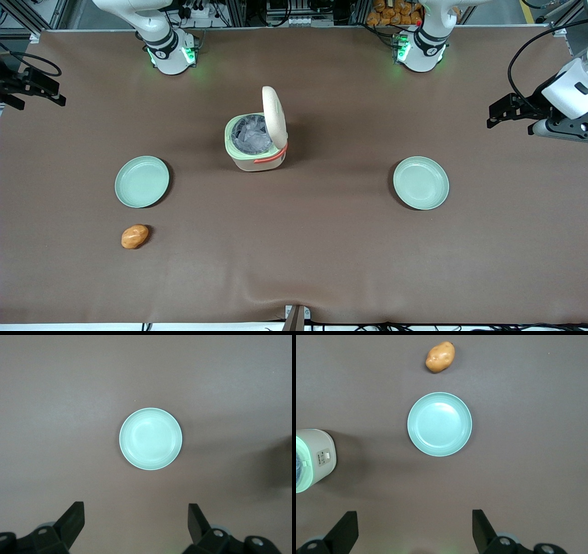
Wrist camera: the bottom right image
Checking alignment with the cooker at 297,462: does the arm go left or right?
Confirmed: left.

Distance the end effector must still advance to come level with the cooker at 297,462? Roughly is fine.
About 12in, forward only.

